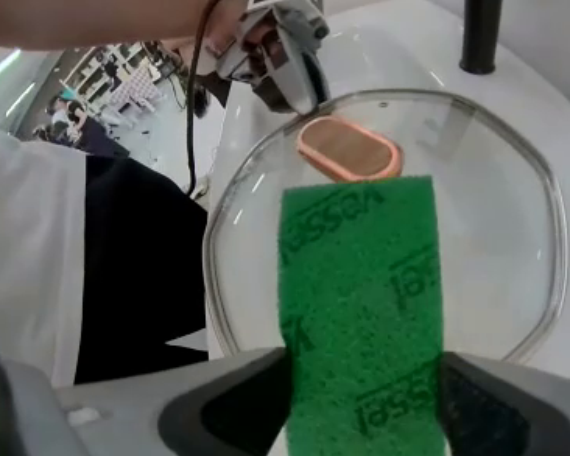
Compute the depth of point column 517, row 231 in camera coordinates. (in cm) Answer: 11.7 cm.
Could you estimate how far the lid at column 489, row 223 is from the camera, in cm? Answer: 13.3 cm.
The sponge at column 365, row 333 is how far from the camera, in cm? Answer: 8.2 cm.
Point column 334, row 312 is how far from the camera, in cm? Answer: 8.8 cm.
Determine whether point column 421, row 237 is located at a distance greater than 10 cm from the camera. Answer: No.
What's the distance to point column 477, row 142 from the camera position, in cm? Answer: 16.1 cm.
Depth reading at point column 304, row 242, in cm? Answer: 9.7 cm.
